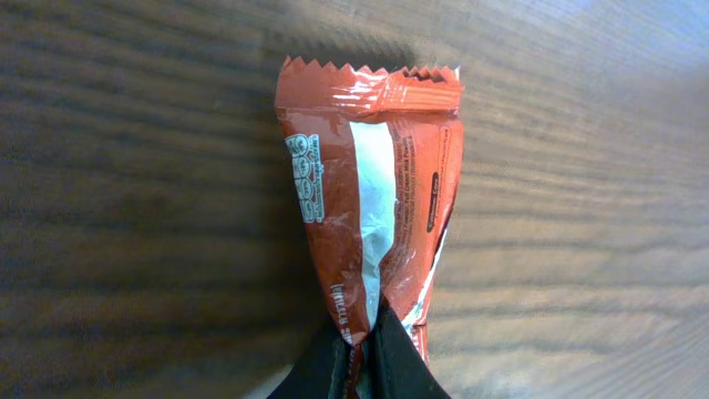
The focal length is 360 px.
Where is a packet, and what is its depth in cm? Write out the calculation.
Position in the image: (372, 128)
Edges: (355, 346), (372, 72)
Size in pixels = √((372 − 355)² + (346 − 72)²) = 275 px
Physical size ≈ 6.4 cm
Distance from the camera = focal length × physical size / size in pixels = 360 × 6.4 / 275 = 8.4 cm
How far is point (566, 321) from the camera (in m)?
0.164
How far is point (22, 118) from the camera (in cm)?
6.7
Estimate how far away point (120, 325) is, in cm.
7.5
